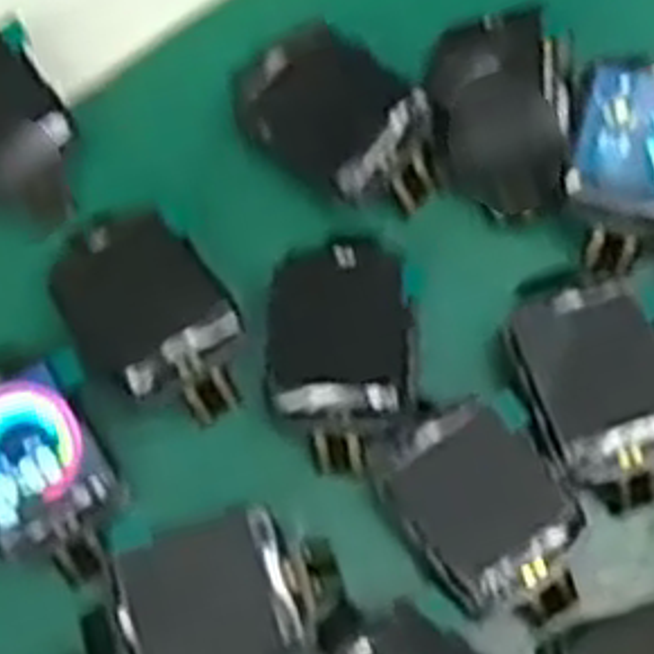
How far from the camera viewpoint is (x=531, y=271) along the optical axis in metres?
0.344

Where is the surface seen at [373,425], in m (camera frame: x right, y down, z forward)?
(0.010, 0.021, 0.320)

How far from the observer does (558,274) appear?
344 millimetres

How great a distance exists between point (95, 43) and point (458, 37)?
0.088 m

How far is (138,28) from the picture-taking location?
0.362m

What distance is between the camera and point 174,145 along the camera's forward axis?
1.145 ft

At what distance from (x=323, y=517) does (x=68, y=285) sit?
0.076 meters

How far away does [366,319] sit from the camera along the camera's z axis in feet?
1.063

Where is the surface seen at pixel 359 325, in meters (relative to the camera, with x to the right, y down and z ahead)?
(0.007, 0.000, 0.324)

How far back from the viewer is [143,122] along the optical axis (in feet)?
1.147

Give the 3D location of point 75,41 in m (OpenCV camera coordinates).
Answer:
(-0.061, -0.070, 0.358)

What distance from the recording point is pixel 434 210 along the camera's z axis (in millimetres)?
346

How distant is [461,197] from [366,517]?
77 millimetres

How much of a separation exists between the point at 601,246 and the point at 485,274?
0.027m

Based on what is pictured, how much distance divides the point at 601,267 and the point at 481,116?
45 millimetres

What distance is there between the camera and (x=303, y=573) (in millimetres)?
310

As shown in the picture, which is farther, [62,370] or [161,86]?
[161,86]

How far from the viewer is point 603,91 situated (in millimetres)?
337

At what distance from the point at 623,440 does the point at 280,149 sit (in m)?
0.100
